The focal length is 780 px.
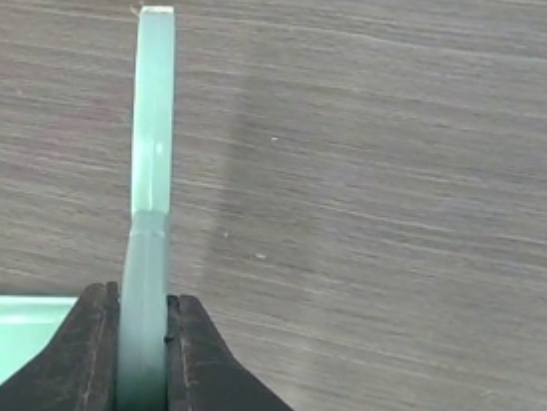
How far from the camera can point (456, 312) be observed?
1.279 feet

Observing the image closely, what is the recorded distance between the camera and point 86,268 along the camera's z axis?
0.413 m

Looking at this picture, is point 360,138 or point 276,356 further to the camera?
point 360,138

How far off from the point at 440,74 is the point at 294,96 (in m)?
0.075

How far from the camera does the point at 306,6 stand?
44.1cm

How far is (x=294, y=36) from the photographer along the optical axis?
437 millimetres

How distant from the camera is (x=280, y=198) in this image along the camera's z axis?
413 mm

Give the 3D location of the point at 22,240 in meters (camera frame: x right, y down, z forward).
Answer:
(-0.139, 0.019, 0.420)

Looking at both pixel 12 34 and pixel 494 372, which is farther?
pixel 12 34

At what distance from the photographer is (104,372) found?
0.326 feet

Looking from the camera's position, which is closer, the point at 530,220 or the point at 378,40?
the point at 530,220

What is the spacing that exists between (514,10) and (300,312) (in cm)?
19.3

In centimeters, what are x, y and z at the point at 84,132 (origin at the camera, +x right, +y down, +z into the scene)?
(-10.7, -4.1, 43.4)

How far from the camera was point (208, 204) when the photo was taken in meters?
0.416

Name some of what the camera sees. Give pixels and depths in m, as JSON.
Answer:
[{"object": "table", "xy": [474, 132], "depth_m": 0.413}]

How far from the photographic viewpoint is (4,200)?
428 mm

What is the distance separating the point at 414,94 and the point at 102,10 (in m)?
0.185
